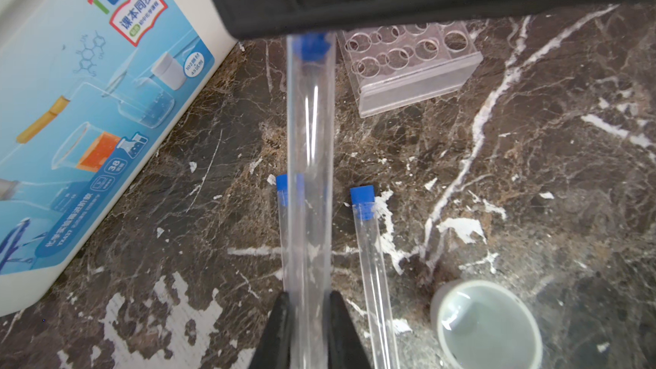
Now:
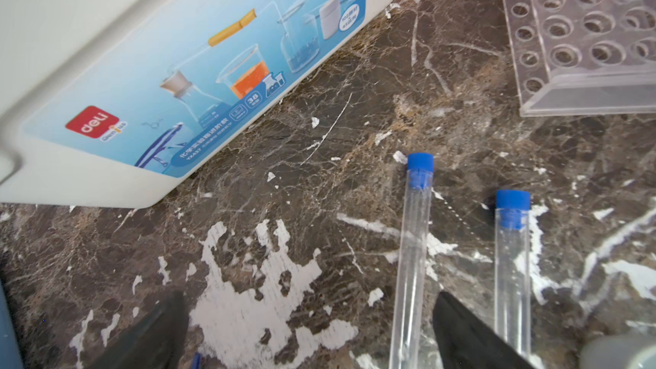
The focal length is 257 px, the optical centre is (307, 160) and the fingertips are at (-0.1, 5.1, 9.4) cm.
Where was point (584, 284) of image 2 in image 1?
[426, 246]
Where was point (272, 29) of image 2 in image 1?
[99, 103]
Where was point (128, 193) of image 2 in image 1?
out of view
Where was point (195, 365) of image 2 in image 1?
out of view
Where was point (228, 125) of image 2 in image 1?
[96, 197]
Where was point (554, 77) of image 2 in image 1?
[363, 87]
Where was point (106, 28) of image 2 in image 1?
out of view
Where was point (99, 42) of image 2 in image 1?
out of view
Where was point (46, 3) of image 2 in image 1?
out of view
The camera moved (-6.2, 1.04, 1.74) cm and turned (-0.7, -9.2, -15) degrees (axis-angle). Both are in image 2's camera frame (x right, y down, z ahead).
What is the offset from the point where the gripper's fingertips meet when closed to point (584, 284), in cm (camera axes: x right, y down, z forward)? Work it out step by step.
Match in image 1: (426, 246)
Lens distortion: small
Without the rotation = (426, 246) rotated by (0.7, 9.2, 15) degrees = (450, 285)
Disparity in x = 450 − 584 = -134 px
Pixels from centre = 450 − 307 = 143 px
Depth = (focal length × move right − pixels from centre × move ahead) / disparity = (257 × (-6.2) − 143 × 1.74) / (-134) = (-1593.4 − 248.82) / (-134) = -1842.22 / (-134) = 13.7 cm
Right of the camera ≈ 14.8 cm
Down from the camera ≈ 6.2 cm
Offset = (right, down, depth) − fingertips = (14.8, 6.2, 13.7) − (-0.1, 5.1, 9.4) = (14.9, 1.1, 4.3) cm
Between the fingers? no
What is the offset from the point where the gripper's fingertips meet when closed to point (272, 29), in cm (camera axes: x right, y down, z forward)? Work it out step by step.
Match in image 1: (99, 103)
Lens distortion: small
Without the rotation = (99, 103) rotated by (0.7, 9.2, 15) degrees = (178, 64)
Disparity in x = 178 − 272 = -94 px
Pixels from centre = 178 − 307 = -129 px
Depth = (focal length × move right − pixels from centre × move ahead) / disparity = (257 × (-6.2) − (-129) × 1.74) / (-94) = (-1593.4 − (-224.46)) / (-94) = -1368.94 / (-94) = 14.6 cm
Right of the camera ≈ -2.0 cm
Down from the camera ≈ -7.0 cm
Offset = (right, down, depth) − fingertips = (-2.0, -7.0, 14.6) − (-0.1, 5.1, 9.4) = (-1.9, -12.1, 5.2) cm
Between the fingers? no
